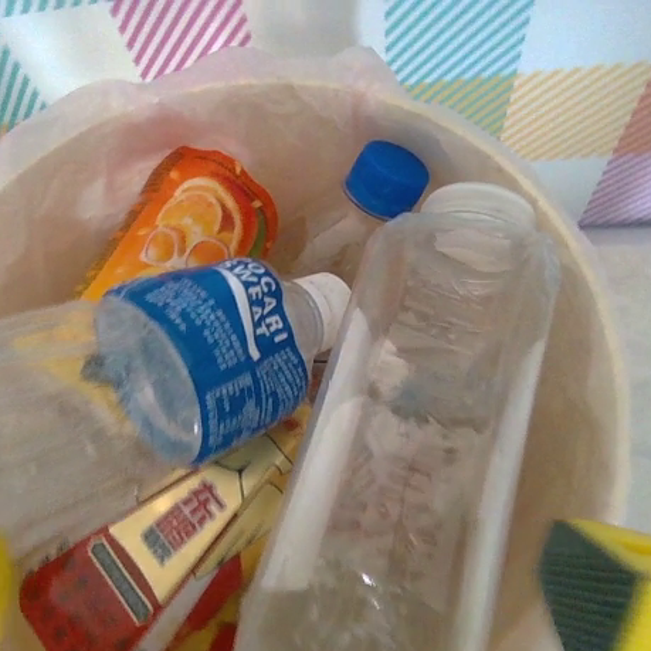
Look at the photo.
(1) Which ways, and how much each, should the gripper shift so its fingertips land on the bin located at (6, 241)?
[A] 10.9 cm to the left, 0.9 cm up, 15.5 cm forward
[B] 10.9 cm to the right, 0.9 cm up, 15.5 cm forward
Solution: A
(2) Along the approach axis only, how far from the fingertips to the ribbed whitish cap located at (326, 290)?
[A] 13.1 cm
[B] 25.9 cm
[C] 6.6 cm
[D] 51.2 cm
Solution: A
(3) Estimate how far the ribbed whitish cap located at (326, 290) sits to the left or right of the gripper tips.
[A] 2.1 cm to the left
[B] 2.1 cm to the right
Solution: B
